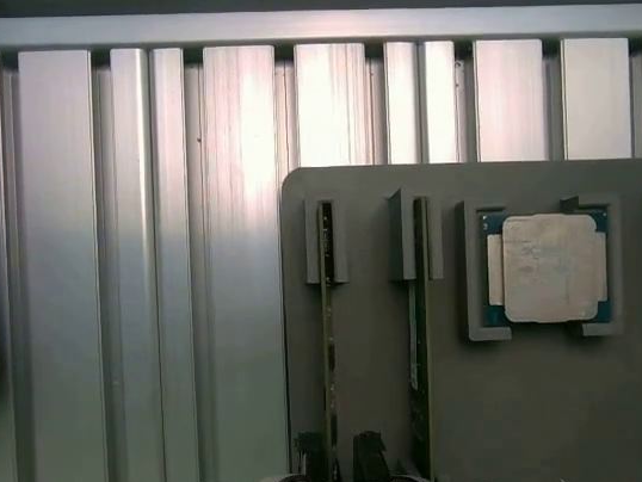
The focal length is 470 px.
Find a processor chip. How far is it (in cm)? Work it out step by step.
Location: (543, 270)
Edge pixels: (553, 214), (553, 322)
Apparent size = 322 - 214 = 108 px
Real size ≈ 4.3 cm
Depth = focal length × real size / apparent size = 470 × 4.3 / 108 = 18.7 cm
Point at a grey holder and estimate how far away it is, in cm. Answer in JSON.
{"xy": [502, 405], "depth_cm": 20.0}
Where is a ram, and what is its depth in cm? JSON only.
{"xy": [328, 323], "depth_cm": 18.7}
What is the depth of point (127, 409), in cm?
20.5
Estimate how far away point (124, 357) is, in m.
0.205
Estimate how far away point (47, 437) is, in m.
0.203
